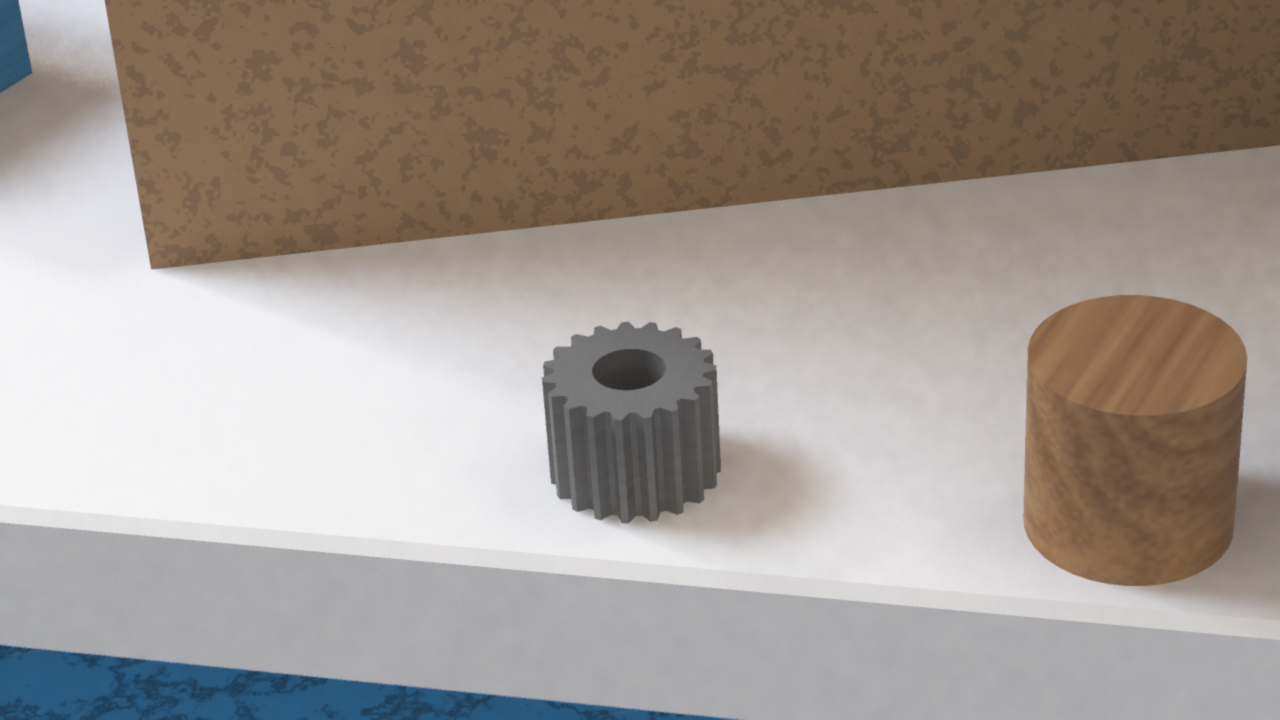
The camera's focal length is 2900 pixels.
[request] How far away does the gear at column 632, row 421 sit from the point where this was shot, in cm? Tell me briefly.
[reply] The gear at column 632, row 421 sits about 44.9 centimetres away.
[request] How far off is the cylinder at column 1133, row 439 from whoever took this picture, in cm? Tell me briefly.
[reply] About 42.3 centimetres from the camera.
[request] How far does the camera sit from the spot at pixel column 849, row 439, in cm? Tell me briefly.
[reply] 47.3 centimetres.
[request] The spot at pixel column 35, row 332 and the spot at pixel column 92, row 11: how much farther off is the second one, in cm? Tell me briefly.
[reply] The gap is 10.4 centimetres.
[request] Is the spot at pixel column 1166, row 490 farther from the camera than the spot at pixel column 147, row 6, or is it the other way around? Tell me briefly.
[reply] The spot at pixel column 147, row 6, by depth.
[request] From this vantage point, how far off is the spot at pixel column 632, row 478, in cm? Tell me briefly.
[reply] Estimated at 45.4 centimetres.
